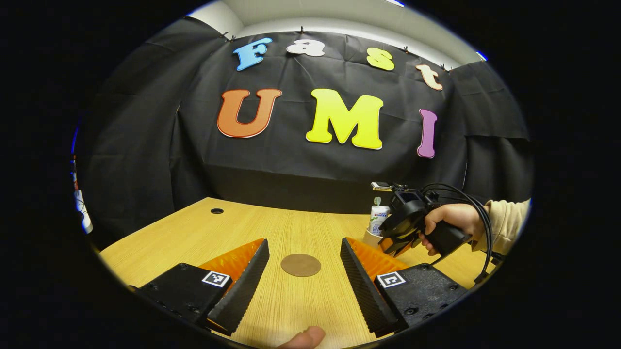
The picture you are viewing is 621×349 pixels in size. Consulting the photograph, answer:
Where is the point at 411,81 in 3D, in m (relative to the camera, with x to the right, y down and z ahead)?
(0.623, -0.667, 0.596)

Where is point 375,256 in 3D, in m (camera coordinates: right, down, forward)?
(0.055, 0.073, 0.104)

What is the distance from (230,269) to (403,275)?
11.6 centimetres

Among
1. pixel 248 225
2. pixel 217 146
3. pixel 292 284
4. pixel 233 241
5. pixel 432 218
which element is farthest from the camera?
pixel 217 146

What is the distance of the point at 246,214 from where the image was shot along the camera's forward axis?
544mm

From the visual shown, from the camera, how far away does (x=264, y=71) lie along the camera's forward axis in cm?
60.3

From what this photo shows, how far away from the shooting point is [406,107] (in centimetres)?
63.0

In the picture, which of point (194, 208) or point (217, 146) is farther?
point (217, 146)

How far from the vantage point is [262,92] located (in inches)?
23.97

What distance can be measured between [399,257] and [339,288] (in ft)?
0.704

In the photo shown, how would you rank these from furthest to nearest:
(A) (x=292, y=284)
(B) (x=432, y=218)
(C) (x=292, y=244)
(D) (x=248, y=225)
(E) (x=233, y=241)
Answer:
(D) (x=248, y=225) → (C) (x=292, y=244) → (E) (x=233, y=241) → (A) (x=292, y=284) → (B) (x=432, y=218)

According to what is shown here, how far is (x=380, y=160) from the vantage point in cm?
64.9

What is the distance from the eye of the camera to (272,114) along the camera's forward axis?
0.621 metres

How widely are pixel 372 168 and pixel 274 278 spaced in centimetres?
61.0

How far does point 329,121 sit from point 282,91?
0.280m

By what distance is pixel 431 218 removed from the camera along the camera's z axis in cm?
19.3

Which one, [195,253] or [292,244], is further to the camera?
[292,244]

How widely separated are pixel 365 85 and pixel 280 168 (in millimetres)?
643

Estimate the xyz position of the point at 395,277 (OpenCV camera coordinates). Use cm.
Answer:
(5.2, 6.8, 6.3)

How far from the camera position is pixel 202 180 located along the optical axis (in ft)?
2.011

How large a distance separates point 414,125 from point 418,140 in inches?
3.77

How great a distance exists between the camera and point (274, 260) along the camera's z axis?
30.0 cm

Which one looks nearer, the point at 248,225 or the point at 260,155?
the point at 248,225
